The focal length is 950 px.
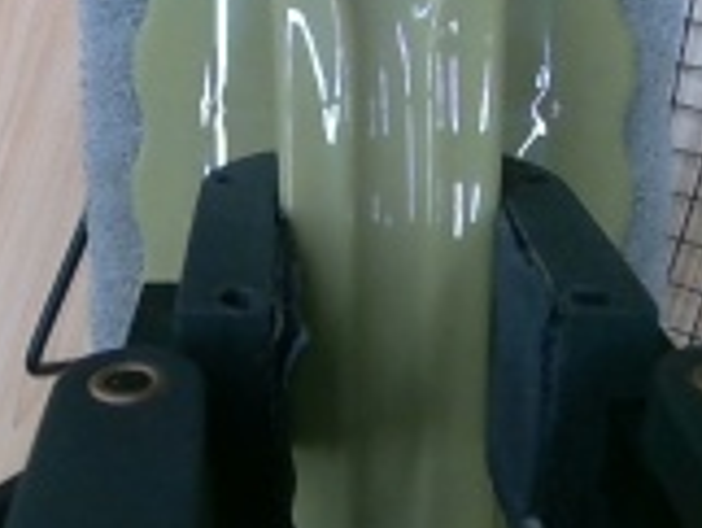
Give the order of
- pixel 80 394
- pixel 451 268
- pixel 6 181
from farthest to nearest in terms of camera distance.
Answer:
pixel 6 181, pixel 451 268, pixel 80 394

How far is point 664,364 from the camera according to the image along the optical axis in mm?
77

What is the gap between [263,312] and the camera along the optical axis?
7.6 cm

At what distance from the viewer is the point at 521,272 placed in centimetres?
8.6

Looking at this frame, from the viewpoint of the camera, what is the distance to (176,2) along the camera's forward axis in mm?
104

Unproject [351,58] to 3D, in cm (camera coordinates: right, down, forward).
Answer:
(0.0, -1.9, 8.8)

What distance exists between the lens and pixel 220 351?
7.7 cm

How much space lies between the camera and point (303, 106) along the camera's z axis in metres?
0.089

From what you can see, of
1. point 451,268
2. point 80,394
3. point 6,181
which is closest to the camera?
point 80,394

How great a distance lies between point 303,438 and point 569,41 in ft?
0.170

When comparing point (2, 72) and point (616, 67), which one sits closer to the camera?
point (616, 67)

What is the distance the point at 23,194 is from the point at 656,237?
301 mm

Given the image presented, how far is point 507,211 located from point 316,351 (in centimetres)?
2.3

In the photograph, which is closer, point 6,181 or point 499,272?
point 499,272

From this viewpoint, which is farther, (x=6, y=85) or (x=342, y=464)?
(x=6, y=85)

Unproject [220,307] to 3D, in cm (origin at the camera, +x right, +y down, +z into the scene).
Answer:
(-1.1, 0.3, 7.7)

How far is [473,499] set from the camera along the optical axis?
94 millimetres

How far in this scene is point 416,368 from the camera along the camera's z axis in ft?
0.300

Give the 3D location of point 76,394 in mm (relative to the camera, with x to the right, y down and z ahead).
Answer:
(-20, 10, 70)

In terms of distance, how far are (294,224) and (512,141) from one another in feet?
0.101

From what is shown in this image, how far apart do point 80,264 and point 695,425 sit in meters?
0.324

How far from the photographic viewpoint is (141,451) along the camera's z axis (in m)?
0.065

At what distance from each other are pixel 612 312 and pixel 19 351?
336mm
